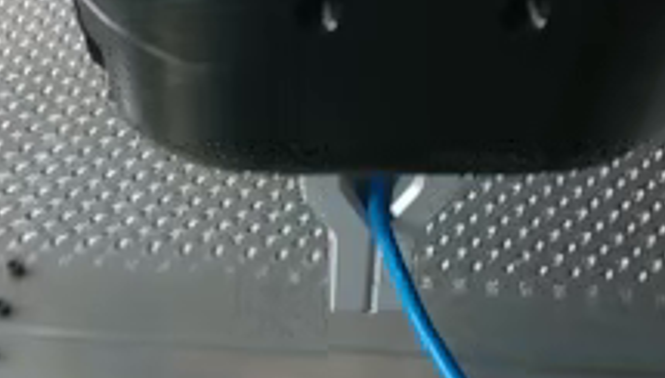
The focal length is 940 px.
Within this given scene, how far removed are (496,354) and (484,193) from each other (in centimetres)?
12.9

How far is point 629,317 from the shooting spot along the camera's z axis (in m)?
0.56

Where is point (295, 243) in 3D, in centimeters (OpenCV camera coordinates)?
(-2.3, 3.4, 58.4)

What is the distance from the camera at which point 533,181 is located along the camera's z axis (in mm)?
634

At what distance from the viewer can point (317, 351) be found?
52.6 centimetres

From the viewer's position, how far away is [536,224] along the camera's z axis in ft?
1.99

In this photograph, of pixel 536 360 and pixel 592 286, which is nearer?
pixel 536 360

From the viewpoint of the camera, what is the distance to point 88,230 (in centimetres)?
58.2

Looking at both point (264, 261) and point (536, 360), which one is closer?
point (536, 360)

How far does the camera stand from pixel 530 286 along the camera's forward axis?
56.9 centimetres

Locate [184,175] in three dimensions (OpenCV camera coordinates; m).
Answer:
(-0.098, -0.009, 0.621)

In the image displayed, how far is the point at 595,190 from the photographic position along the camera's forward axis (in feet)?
2.07

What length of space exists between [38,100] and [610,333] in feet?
1.36

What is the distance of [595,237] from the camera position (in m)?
0.60

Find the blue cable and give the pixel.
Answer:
(446, 370)

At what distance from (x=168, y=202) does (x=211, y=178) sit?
0.118 feet

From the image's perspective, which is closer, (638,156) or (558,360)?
(558,360)

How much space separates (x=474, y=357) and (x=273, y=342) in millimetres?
114
